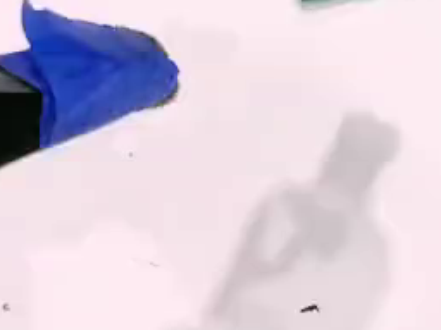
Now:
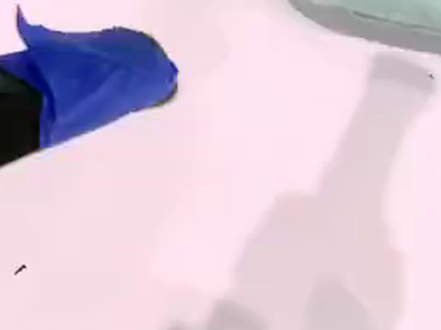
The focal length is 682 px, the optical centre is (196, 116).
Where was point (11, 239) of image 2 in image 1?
[343, 263]
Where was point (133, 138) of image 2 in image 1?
out of view
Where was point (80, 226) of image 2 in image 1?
out of view
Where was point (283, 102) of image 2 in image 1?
out of view
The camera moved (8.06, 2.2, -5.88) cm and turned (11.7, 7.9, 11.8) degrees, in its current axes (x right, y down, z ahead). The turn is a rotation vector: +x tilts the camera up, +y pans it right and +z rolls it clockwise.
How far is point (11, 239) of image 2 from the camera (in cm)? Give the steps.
Same point in image 1: (343, 263)
Lens distortion: small
Without the rotation = (343, 263) rotated by (-11.7, -7.9, -11.8) degrees = (296, 386)
Disparity in x = 296 − 11 = 285 px
Pixels from centre = 296 − 196 = 100 px
Depth = (focal length × move right − pixels from centre × move ahead) / disparity = (682 × 8.06 − 100 × (-5.88)) / 285 = (5496.92 − (-588)) / 285 = 6084.92 / 285 = 21.4 cm
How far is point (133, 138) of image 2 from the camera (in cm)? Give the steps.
Same point in image 1: out of view, so can't triangulate
Depth by eye ≈ 19.4 cm
